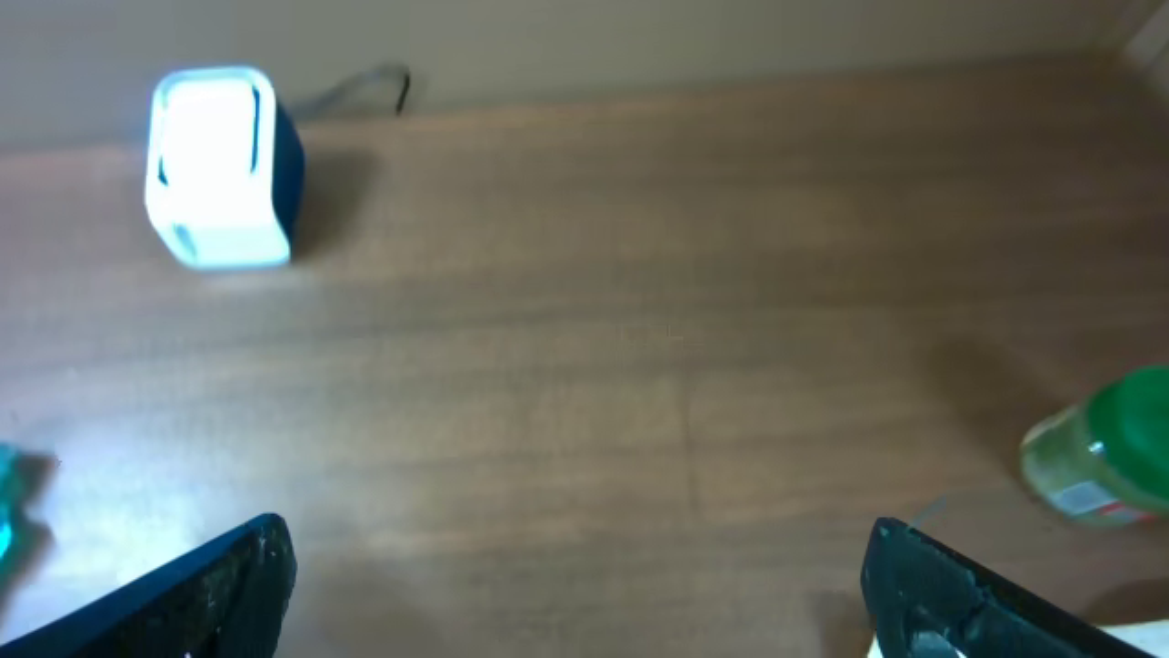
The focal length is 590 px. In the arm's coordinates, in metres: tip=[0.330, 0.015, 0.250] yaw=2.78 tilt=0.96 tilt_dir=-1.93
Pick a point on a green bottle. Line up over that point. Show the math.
Green bottle: at (1098, 446)
Where the gripper would land: (582, 635)
Gap right in the image: about 0.268 m
Gap up in the image: about 0.084 m
Image right, in the arm's axes = (cos(yaw), sin(yaw)) = (cos(2.78), sin(2.78)) = (-0.935, 0.354)
Image up, in the arm's axes = (-sin(yaw), cos(yaw)) = (-0.354, -0.935)
Move = gap right * image right + gap up * image up = 0.268 * (-0.935, 0.354) + 0.084 * (-0.354, -0.935) = (-0.280, 0.016) m
Goal = tip + move = (0.330, 0.015) + (-0.280, 0.016) = (0.050, 0.031) m
Distance to move = sqrt((-0.280)^2 + 0.016^2) = 0.280 m
Lined up already (within 0.02 m)? 0.280 >= 0.02, so no
